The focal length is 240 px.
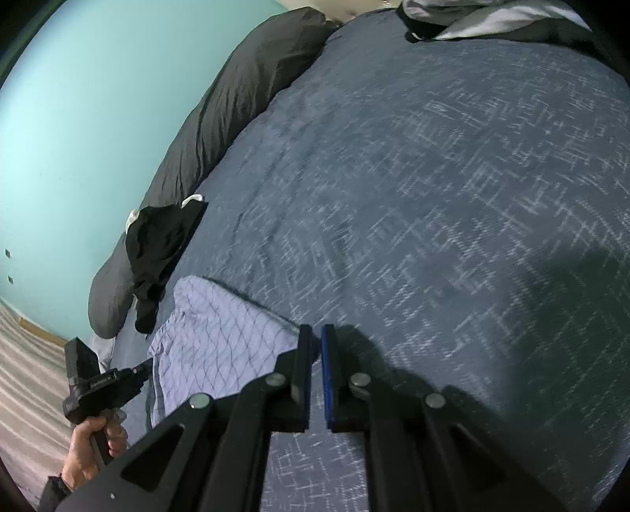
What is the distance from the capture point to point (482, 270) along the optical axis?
79 millimetres

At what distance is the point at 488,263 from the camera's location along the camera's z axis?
0.077 meters

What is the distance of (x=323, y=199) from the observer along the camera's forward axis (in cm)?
18.6

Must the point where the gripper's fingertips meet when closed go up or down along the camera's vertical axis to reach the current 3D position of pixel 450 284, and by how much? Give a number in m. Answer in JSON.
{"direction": "up", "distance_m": 0.030}

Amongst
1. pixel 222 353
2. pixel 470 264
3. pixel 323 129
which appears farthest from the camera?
pixel 323 129

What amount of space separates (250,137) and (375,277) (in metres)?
0.574

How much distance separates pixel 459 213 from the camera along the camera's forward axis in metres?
0.097

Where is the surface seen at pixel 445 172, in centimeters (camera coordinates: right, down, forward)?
(7.2, -5.3, 11.0)

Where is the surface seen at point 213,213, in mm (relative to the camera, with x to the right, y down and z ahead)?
(-196, -109, 434)

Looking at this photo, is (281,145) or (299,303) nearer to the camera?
(299,303)

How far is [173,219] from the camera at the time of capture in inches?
23.14

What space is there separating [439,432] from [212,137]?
84.7 cm

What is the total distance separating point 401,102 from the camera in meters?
0.166

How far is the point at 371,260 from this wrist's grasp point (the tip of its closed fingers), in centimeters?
5.2

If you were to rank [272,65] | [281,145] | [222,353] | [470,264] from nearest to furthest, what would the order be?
1. [470,264]
2. [222,353]
3. [281,145]
4. [272,65]

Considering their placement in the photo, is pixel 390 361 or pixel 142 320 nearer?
pixel 390 361

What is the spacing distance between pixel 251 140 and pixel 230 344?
50.7 cm

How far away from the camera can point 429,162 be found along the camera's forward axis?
12.1cm

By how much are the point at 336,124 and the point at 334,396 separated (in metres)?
0.263

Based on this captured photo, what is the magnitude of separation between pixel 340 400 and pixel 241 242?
227 mm

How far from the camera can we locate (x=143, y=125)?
722 millimetres

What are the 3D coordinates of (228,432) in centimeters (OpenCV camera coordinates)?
(-2.3, 4.4, 5.1)

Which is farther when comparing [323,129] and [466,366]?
[323,129]

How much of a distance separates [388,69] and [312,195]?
21.6 centimetres

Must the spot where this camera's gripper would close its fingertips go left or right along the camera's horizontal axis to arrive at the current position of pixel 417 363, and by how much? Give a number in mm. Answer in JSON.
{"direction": "right", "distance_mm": 41}

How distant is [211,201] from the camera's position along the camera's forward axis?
20.15 inches

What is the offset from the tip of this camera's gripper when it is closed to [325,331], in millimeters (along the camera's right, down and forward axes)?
(5, -6, -15)
